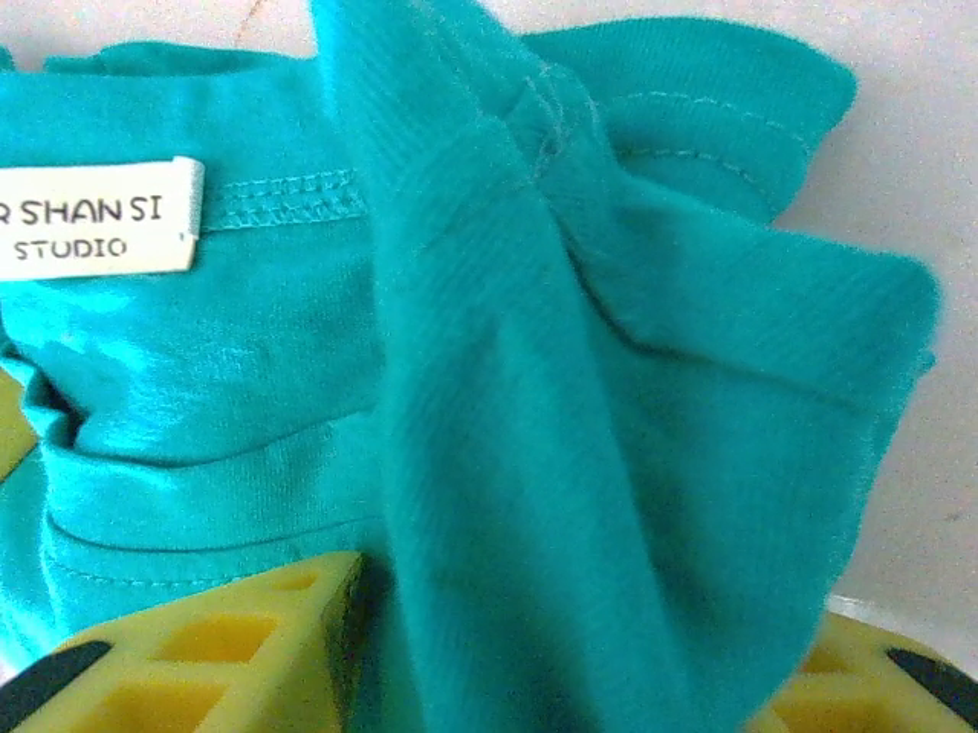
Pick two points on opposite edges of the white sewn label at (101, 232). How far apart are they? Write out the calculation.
True span ≈ 1.8 cm
Endpoints: (98, 165), (104, 275)
Apparent span = √((104 - 98)² + (275 - 165)²) = 110 px
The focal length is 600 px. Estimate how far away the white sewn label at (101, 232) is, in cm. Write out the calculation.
Depth = focal length · true span / apparent span = 600 · 1.8 / 110 = 9.8 cm
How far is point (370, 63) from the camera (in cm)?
7.4
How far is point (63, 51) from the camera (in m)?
0.138
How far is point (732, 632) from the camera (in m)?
0.065
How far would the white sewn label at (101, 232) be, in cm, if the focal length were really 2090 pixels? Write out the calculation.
Depth = focal length · true span / apparent span = 2090 · 1.8 / 110 = 34.2 cm
